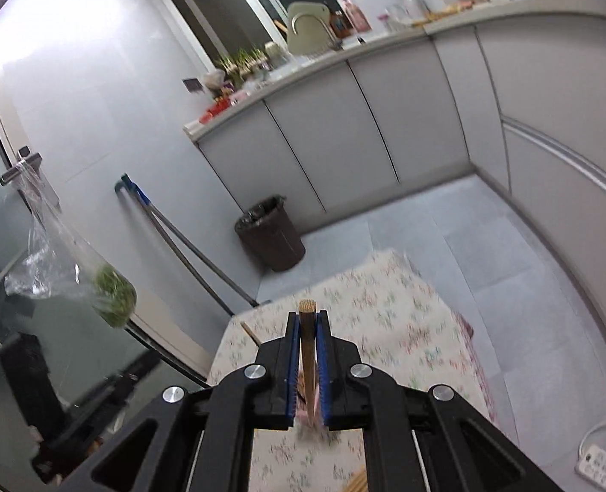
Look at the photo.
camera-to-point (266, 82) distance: 53.6 inches
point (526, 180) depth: 24.7 inches
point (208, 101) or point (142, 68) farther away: Point (208, 101)
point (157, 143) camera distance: 36.5 inches
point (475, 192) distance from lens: 40.9 inches
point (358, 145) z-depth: 45.0 inches
